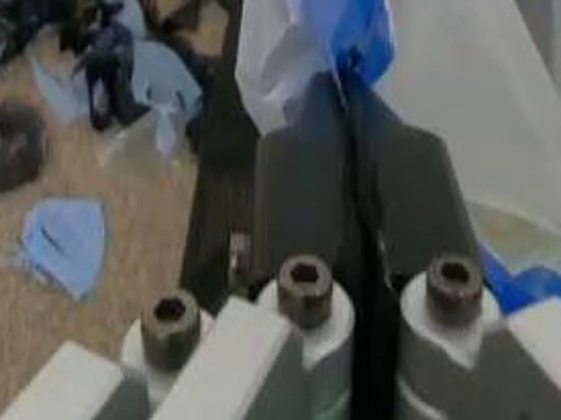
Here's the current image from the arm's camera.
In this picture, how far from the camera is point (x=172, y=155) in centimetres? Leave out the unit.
50.2
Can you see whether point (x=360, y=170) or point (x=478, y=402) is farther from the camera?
point (x=360, y=170)
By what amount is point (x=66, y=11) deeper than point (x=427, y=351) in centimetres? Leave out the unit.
43.7
